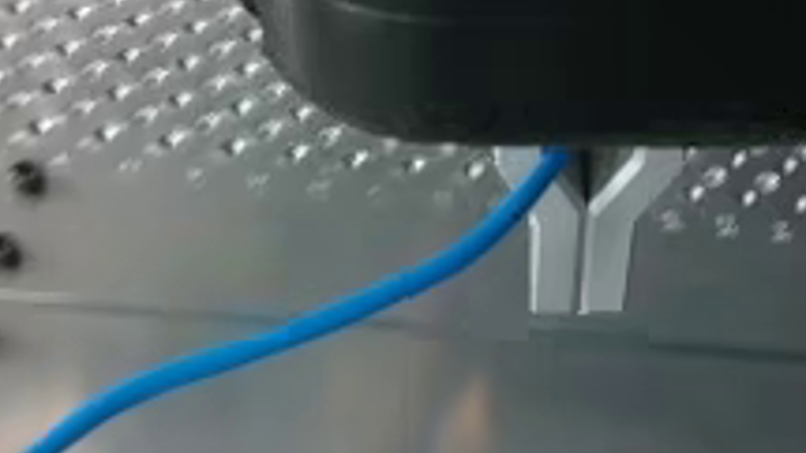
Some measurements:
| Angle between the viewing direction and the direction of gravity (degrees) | 44 |
